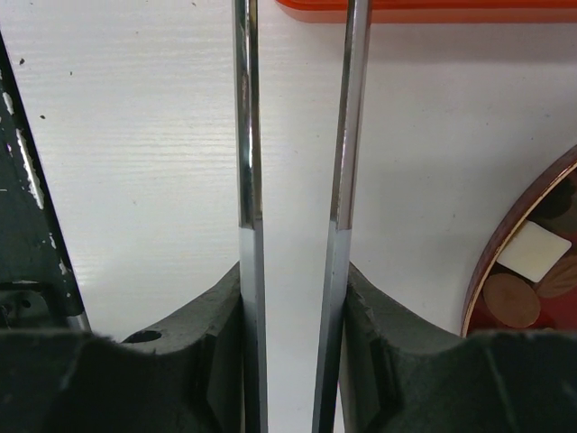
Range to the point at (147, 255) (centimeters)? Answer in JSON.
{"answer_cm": 24.4}
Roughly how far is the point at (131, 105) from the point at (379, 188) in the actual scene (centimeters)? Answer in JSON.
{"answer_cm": 14.1}
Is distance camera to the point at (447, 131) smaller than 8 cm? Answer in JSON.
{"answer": false}
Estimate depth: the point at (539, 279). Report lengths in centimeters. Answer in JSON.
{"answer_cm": 20.2}
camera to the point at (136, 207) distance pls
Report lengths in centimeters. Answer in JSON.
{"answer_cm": 23.2}
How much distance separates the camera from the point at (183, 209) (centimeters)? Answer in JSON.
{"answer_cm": 23.0}
